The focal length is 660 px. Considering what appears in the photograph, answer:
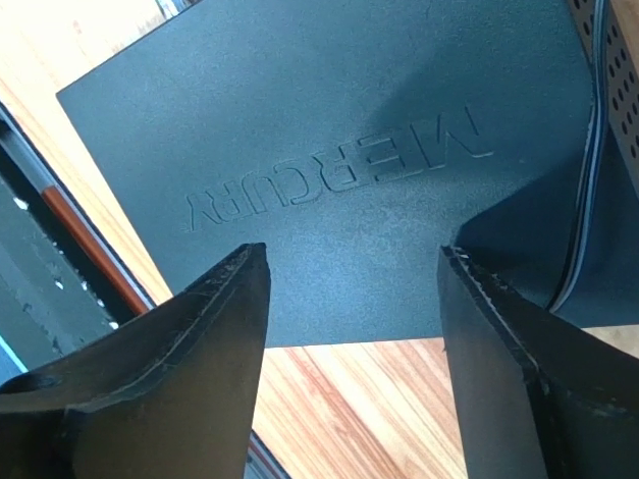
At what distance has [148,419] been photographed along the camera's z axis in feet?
0.239

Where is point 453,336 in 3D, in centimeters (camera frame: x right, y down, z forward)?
(2.9, 2.1, 14.4)

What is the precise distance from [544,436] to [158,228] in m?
0.162

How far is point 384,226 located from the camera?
157mm

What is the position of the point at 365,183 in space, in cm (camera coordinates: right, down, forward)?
(1.1, -1.3, 15.4)

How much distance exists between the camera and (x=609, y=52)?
0.119 metres

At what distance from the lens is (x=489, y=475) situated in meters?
0.104

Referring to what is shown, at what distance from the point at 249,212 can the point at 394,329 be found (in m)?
0.051

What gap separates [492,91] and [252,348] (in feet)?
0.225

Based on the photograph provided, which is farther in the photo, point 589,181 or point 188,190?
point 188,190

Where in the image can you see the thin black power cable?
(600, 38)

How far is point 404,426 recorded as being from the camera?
236mm

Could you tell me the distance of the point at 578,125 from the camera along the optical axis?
116mm

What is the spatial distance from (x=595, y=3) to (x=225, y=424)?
9.3 centimetres

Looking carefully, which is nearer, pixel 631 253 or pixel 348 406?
pixel 631 253

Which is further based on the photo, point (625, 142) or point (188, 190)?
point (188, 190)

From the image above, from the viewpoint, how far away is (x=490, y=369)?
0.330 feet

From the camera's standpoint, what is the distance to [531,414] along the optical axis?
7.7 centimetres
